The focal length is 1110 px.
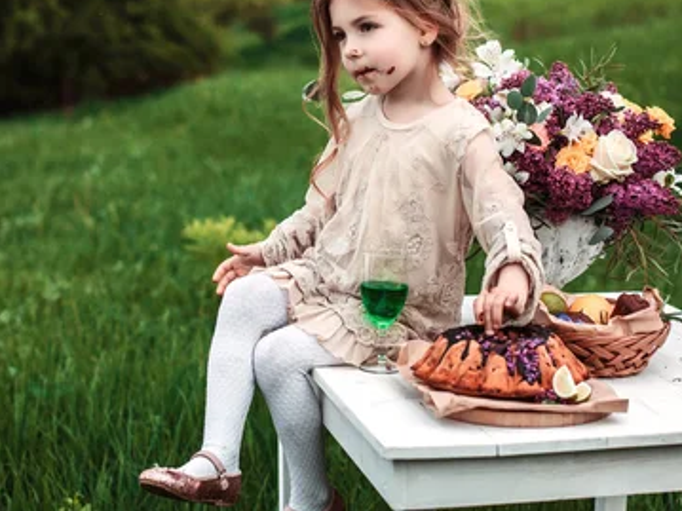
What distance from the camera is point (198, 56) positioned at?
21037 mm

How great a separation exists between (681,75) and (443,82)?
827 centimetres

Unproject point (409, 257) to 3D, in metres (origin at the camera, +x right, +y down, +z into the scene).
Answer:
(0.14, 0.00, 2.31)

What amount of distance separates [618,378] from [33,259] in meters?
4.64

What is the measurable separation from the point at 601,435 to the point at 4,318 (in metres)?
3.49

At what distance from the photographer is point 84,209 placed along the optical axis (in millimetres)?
7771

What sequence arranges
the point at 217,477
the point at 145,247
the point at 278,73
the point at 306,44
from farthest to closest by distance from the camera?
the point at 306,44
the point at 278,73
the point at 145,247
the point at 217,477

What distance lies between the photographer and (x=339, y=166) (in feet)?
8.24

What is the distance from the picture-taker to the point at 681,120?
853 centimetres

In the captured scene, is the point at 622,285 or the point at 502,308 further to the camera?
the point at 622,285

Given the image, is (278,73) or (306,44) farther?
(306,44)

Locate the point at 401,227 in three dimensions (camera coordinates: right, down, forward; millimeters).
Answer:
(126, -59, 2314)

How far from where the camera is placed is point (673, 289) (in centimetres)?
511

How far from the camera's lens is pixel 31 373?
12.8 ft

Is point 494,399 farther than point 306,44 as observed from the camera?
No

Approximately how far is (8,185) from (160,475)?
7599 mm

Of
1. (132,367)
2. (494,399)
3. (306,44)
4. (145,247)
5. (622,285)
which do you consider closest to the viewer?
(494,399)

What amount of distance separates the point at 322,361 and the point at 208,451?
0.29 m

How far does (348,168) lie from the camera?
8.09ft

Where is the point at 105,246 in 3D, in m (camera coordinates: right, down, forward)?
(-1.35, -0.05, 6.35)

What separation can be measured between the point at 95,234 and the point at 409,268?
15.6ft

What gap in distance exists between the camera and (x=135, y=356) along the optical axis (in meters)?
3.92

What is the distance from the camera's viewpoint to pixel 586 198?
2300 mm
